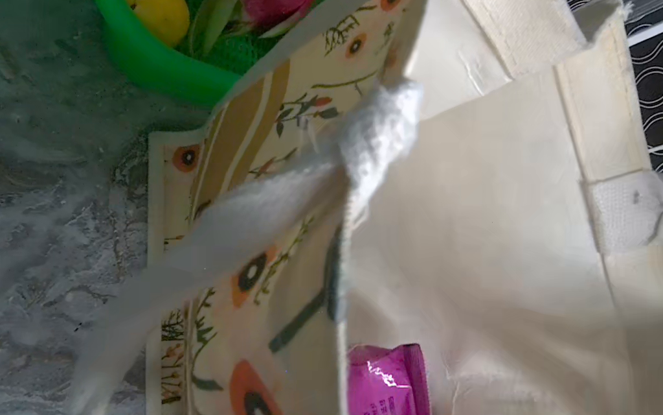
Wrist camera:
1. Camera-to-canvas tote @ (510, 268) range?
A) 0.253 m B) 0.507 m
A
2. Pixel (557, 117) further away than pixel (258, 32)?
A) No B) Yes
A
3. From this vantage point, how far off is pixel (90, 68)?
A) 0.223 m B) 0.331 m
B
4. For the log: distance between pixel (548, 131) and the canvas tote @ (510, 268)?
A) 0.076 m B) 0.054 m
A
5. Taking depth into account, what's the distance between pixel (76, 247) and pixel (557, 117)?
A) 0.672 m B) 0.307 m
B
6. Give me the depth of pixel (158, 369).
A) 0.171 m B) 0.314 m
B
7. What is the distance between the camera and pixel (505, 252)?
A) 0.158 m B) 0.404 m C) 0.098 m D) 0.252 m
D
